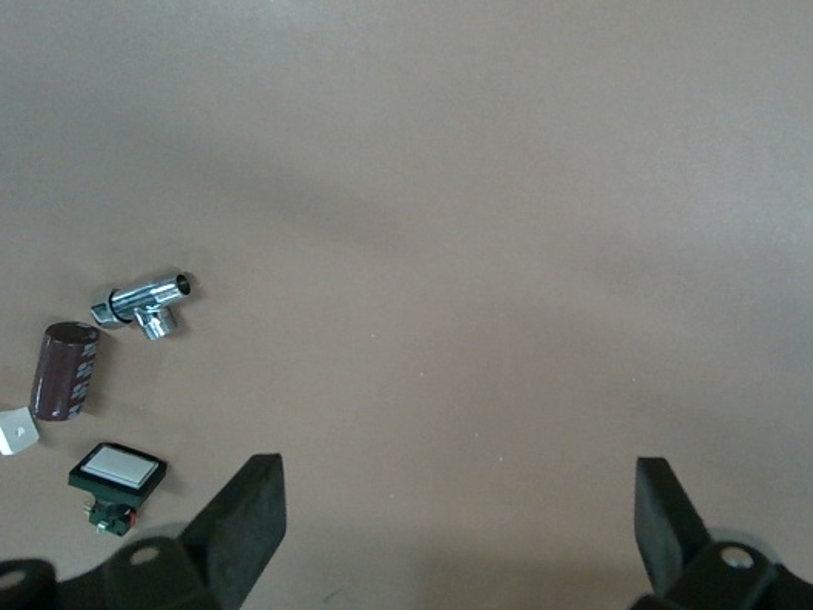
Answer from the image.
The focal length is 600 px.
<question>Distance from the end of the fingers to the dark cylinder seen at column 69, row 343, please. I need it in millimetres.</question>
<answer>The fingertips are 343 mm from the dark cylinder seen at column 69, row 343.</answer>
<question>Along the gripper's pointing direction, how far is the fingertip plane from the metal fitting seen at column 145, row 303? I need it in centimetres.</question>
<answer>The metal fitting seen at column 145, row 303: 22 cm.</answer>
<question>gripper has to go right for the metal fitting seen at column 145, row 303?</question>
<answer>no</answer>
